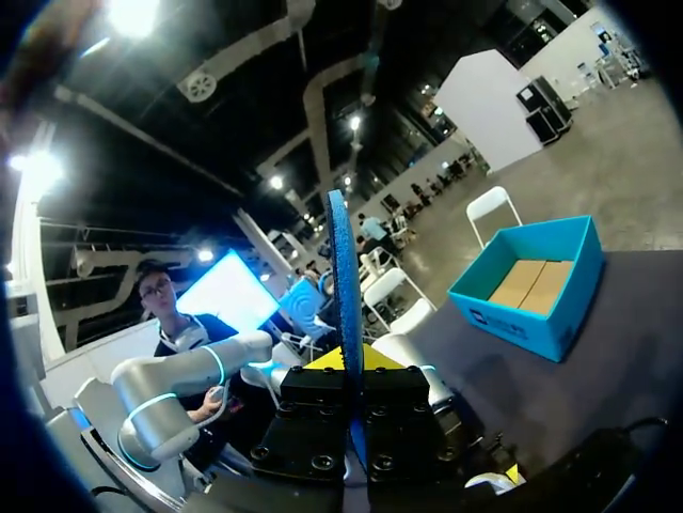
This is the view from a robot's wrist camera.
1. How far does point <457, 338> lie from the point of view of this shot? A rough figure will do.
0.6 m
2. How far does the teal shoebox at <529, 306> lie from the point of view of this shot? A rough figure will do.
0.5 m
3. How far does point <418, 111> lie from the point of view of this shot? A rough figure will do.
5.7 m
